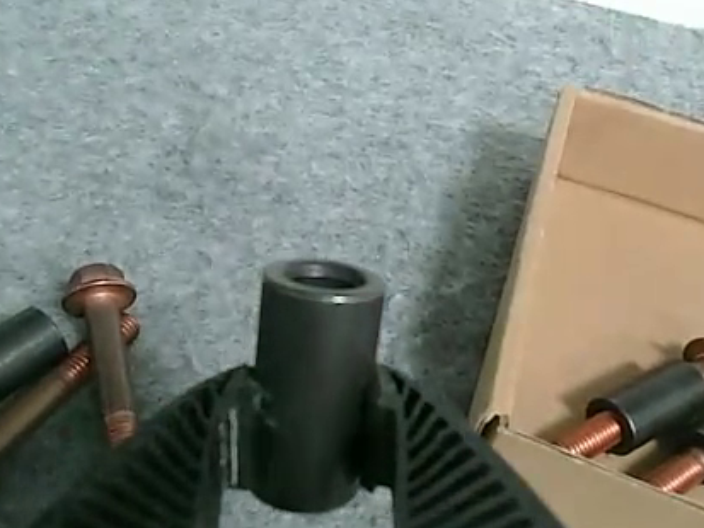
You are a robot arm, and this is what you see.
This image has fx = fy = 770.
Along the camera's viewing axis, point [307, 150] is 11.7 in out.
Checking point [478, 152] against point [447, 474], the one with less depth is point [447, 474].
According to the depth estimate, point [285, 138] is 11.9 in from the camera.
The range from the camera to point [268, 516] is 7.8 in.
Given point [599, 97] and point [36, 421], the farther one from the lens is point [599, 97].
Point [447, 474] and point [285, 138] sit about 8.5 in from each other.
